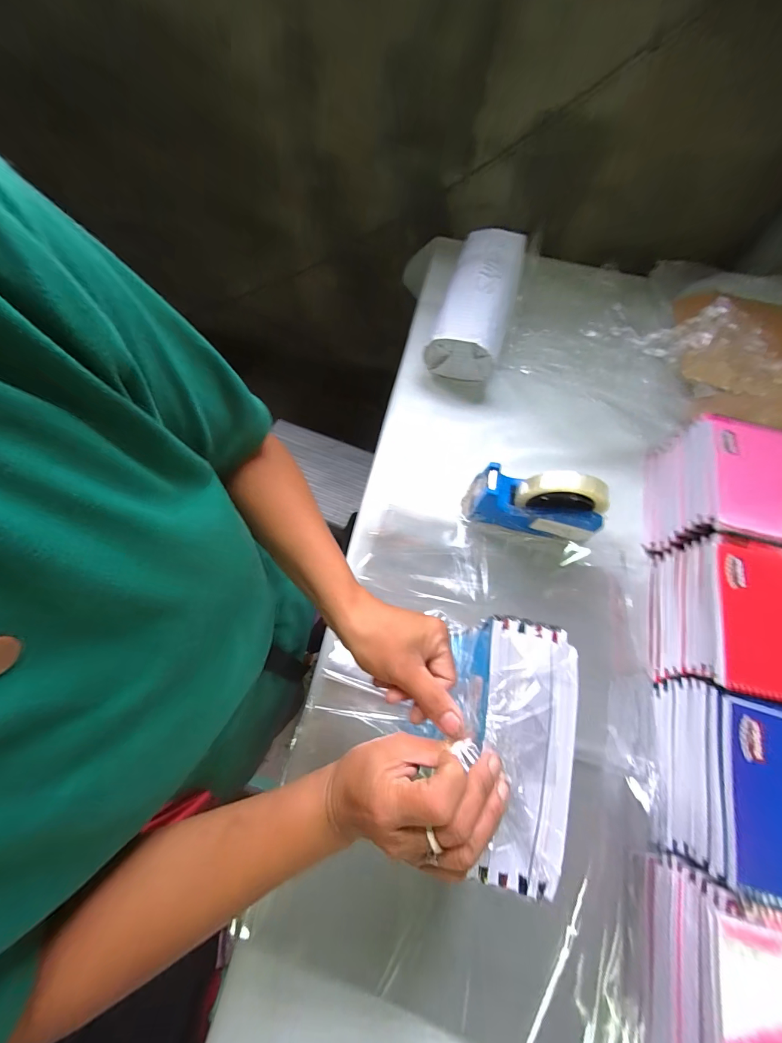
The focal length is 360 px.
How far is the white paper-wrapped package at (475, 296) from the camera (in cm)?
58.4
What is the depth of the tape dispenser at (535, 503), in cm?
45.0
